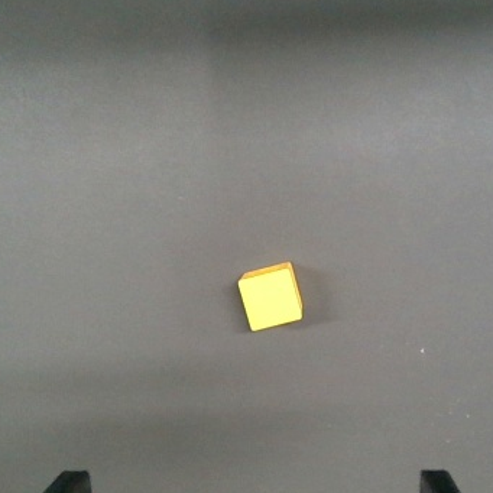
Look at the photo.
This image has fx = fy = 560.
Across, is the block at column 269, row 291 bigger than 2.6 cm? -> Yes.
